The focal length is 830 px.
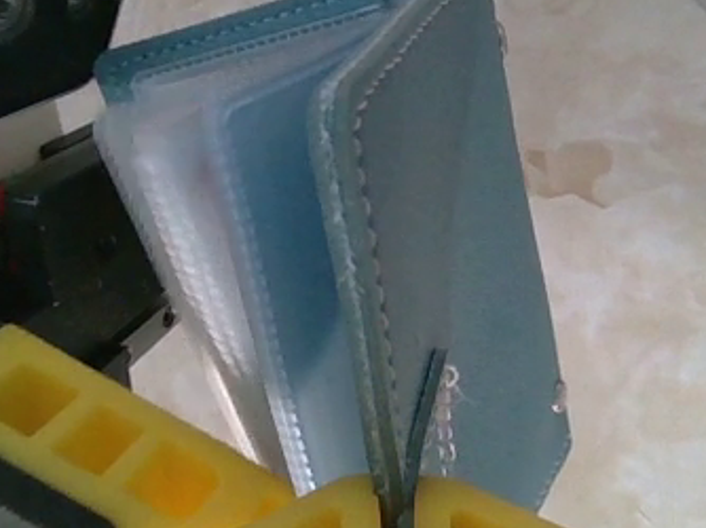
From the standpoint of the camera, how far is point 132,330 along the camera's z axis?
0.200m

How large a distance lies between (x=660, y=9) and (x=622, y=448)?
177mm

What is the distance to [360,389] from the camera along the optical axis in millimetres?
86

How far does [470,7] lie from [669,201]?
0.727ft

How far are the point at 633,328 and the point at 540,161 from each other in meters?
0.084

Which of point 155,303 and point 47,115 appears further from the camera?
point 155,303

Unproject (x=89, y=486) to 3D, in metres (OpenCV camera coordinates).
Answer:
(-0.034, 0.028, 0.109)

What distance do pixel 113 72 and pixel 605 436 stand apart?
0.238 metres

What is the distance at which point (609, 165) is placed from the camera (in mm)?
332

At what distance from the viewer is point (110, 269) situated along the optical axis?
0.183 metres

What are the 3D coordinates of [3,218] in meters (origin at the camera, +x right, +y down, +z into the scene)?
(-0.067, -0.009, 0.162)

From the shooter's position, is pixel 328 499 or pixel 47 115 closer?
pixel 328 499

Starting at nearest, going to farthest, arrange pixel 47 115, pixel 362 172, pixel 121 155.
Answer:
pixel 362 172
pixel 121 155
pixel 47 115

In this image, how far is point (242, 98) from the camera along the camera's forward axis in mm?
89

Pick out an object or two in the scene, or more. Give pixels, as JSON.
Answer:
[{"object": "holder", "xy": [442, 224]}]

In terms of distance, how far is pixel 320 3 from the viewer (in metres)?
0.120

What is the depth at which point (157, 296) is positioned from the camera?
205mm

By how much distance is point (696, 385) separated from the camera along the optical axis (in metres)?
0.293
